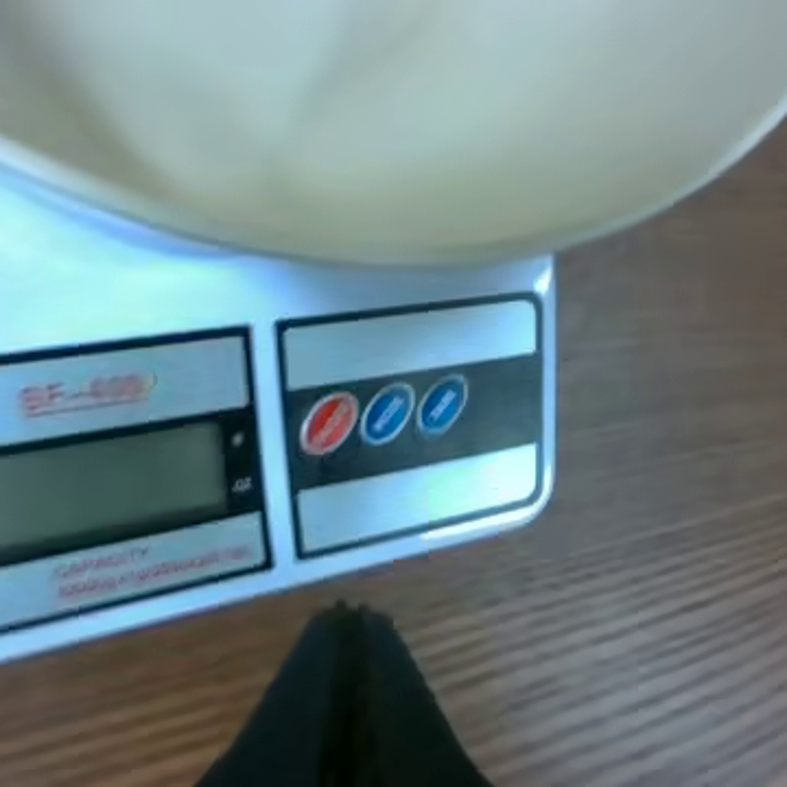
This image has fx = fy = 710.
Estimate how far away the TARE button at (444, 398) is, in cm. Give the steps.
Actual span ≈ 1.5 cm
Edges: (427, 434), (457, 375)
Apparent span = sqrt((457 - 427)^2 + (434 - 375)^2) = 66 px
Depth = focal length * actual span / apparent span = 710 * 1.5 / 66 = 16.1 cm
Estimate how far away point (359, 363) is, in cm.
15.8
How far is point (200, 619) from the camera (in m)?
0.169
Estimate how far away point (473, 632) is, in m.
0.198
